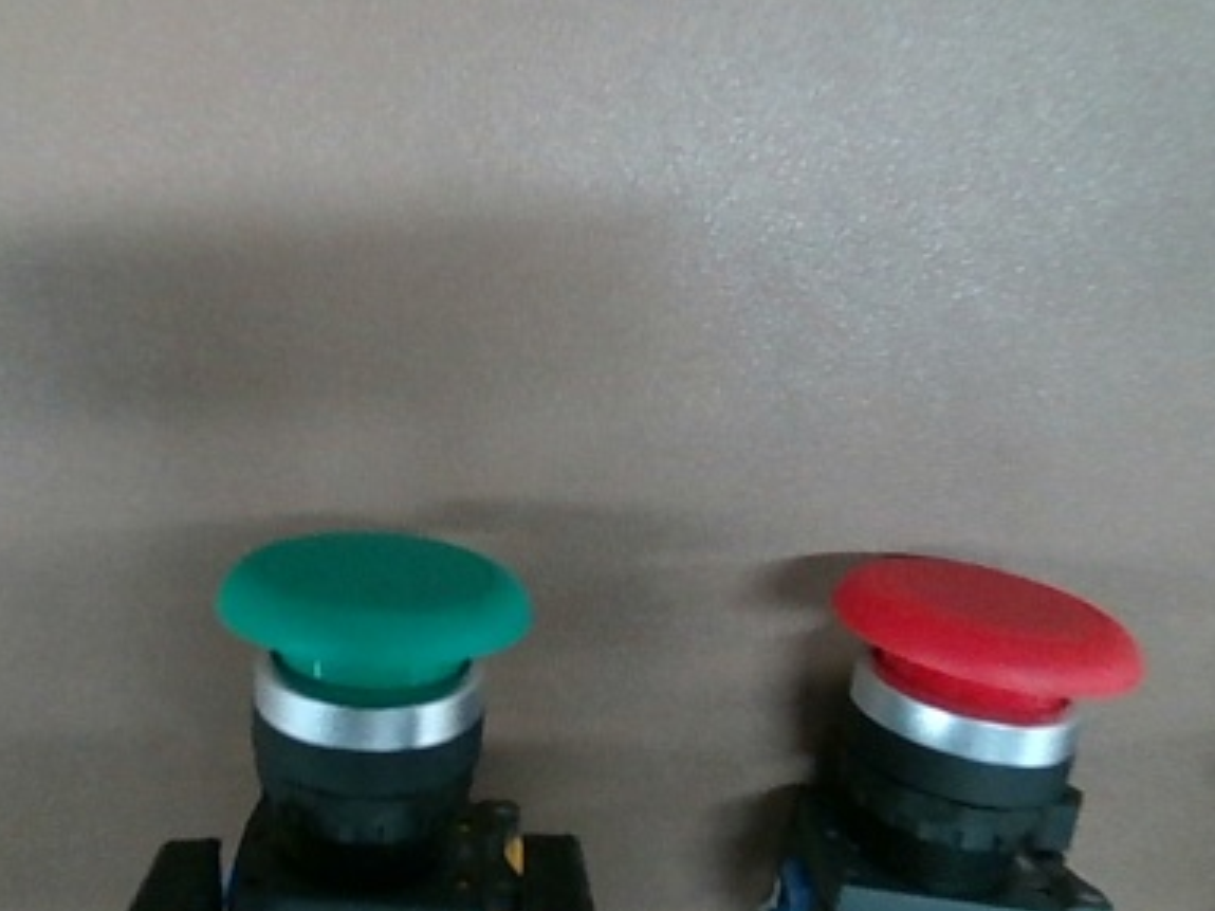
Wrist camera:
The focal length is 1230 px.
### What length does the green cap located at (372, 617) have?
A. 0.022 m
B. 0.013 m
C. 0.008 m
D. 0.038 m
D

